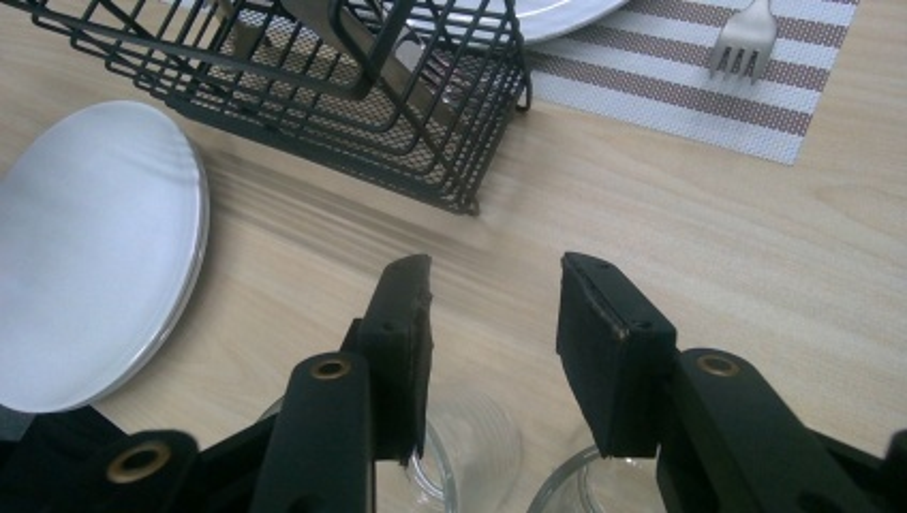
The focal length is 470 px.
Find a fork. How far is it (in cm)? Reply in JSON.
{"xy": [741, 50], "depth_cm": 21.5}
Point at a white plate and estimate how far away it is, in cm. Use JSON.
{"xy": [105, 187], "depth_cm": 31.7}
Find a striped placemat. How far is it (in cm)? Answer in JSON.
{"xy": [621, 69], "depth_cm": 23.5}
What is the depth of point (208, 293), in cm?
28.0
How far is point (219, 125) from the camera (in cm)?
26.2
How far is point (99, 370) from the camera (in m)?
0.269
